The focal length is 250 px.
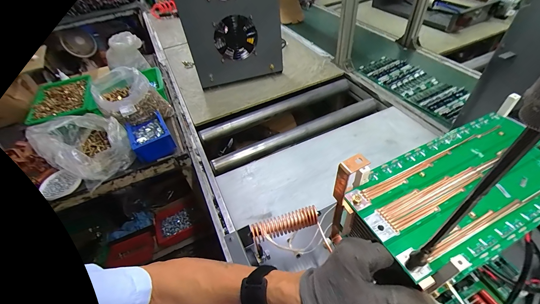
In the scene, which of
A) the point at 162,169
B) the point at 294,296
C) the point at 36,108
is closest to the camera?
the point at 294,296

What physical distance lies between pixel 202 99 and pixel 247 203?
0.487 meters

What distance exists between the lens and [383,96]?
87.8cm

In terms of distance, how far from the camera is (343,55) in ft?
3.159

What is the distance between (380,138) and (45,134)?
923 millimetres

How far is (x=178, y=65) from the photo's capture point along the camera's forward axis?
1102 mm

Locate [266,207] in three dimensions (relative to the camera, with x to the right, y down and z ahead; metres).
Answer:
(-0.009, 0.131, 0.599)

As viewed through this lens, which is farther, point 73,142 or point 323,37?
point 323,37

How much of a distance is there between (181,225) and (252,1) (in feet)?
2.761

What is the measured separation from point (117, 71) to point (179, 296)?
681 mm

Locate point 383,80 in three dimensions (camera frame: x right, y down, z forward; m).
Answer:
(0.411, -0.259, 0.913)

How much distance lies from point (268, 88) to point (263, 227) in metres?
0.638

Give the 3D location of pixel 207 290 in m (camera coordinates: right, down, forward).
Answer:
(-0.085, 0.186, 0.341)

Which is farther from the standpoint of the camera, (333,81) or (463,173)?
(333,81)

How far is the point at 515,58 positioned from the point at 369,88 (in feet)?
1.591

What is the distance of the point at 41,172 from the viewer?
0.720m

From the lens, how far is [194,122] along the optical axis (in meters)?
0.846

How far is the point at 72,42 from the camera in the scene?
1722mm

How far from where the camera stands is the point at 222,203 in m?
0.626

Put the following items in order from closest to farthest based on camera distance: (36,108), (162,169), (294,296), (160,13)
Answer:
(294,296) → (162,169) → (36,108) → (160,13)

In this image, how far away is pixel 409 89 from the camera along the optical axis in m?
0.870

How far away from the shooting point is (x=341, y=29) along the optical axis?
0.906 meters
